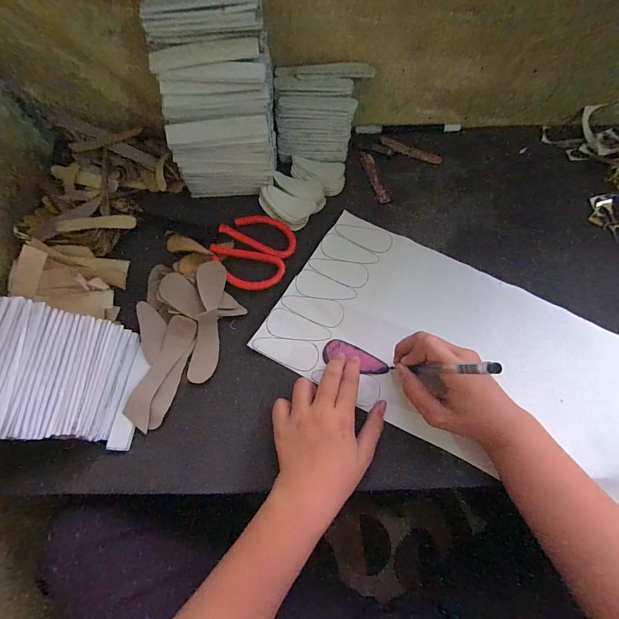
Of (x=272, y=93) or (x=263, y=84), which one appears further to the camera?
(x=272, y=93)

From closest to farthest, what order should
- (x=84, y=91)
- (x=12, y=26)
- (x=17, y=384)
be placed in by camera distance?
(x=17, y=384)
(x=12, y=26)
(x=84, y=91)

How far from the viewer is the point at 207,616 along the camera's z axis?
25.2cm

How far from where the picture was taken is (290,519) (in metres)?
0.270

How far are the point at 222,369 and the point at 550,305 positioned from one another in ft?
1.218

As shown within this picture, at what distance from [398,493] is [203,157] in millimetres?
506

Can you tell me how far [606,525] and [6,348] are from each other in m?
0.488

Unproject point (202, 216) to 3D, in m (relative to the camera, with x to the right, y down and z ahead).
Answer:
(-0.135, -0.118, 0.414)

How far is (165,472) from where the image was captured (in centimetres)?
31.2

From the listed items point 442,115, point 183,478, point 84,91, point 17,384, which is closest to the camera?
point 17,384

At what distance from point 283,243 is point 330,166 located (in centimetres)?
12.7

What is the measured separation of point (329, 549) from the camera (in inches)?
17.38

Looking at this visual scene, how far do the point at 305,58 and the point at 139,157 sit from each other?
23.7 centimetres

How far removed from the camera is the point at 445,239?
0.408 meters

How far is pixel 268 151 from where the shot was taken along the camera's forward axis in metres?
0.368

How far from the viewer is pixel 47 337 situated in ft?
0.937

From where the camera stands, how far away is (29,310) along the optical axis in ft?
0.907

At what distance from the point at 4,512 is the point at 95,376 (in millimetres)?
228

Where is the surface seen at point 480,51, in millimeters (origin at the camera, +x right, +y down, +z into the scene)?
(197, -297, 377)

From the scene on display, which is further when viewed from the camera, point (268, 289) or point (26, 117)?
point (26, 117)

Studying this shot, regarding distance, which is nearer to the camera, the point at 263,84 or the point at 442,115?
the point at 263,84

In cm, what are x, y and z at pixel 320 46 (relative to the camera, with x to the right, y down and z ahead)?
(1.2, -28.5, 35.6)

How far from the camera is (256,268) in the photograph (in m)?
0.387
